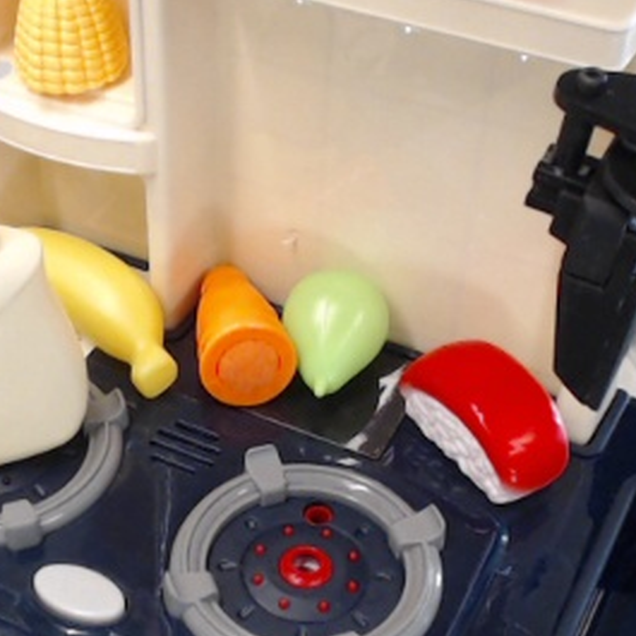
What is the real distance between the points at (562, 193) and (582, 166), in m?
0.007
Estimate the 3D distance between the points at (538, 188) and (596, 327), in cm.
3.0
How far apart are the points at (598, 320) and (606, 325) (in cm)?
0.2
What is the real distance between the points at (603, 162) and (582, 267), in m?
0.021
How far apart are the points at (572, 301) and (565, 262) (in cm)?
0.9
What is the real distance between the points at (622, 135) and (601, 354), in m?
0.048
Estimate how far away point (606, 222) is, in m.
0.275
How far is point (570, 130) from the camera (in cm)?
27.9
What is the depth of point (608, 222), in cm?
27.5
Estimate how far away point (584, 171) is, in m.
0.287
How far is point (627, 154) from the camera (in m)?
0.280
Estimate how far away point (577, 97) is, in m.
0.272
